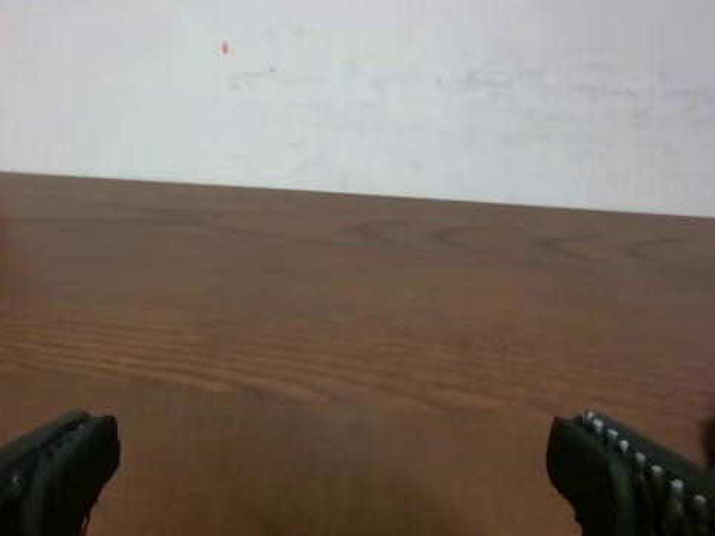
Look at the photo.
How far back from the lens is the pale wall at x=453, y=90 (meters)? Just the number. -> 0.551
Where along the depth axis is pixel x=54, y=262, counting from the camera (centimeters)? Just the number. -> 44.8
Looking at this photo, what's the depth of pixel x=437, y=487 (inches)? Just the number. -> 10.7
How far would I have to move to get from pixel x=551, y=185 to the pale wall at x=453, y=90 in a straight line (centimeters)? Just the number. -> 17.1
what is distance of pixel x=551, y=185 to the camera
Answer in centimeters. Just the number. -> 60.2
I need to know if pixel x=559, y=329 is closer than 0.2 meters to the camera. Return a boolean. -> False
